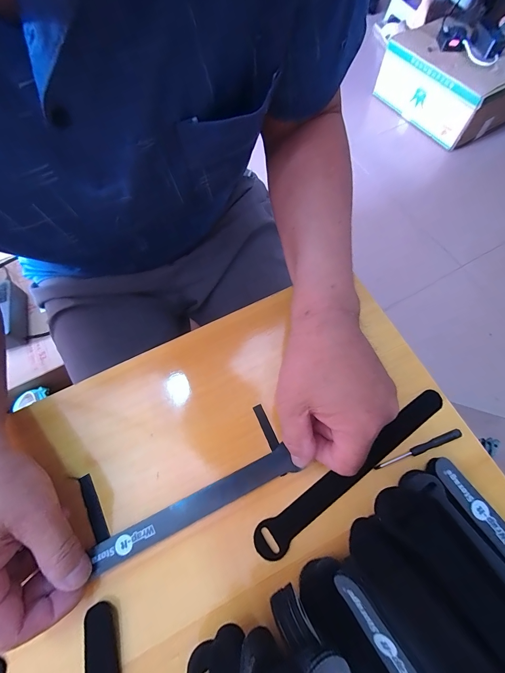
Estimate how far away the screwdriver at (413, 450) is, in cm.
25.2
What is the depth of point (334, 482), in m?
0.248
